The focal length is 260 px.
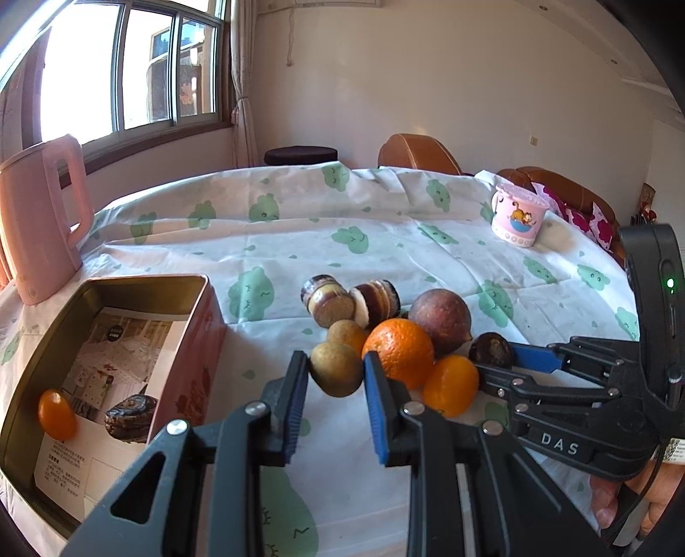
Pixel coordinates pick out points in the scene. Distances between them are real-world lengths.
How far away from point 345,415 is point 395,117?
2511 mm

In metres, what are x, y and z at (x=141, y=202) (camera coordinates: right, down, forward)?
(-0.303, -0.142, 0.308)

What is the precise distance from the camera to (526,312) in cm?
22.2

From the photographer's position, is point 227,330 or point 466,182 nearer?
point 227,330

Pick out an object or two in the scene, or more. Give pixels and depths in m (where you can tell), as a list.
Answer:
- small orange fruit (57, 414)
- tan fruit (336, 374): 0.108 m

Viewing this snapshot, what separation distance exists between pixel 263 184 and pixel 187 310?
9.37 inches

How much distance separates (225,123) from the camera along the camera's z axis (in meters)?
1.703

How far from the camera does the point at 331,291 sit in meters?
0.192

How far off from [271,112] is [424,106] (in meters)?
1.416

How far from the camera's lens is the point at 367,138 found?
6.864 ft

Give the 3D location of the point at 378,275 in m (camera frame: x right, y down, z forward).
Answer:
(0.044, -0.018, 0.260)

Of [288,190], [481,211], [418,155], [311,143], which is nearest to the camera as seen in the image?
[288,190]

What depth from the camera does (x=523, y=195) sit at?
33.1 cm

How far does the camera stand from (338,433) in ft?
0.444

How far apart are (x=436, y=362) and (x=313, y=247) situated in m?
0.199

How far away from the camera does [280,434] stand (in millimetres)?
70

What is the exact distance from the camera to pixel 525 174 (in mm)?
1807

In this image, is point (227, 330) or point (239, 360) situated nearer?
point (239, 360)
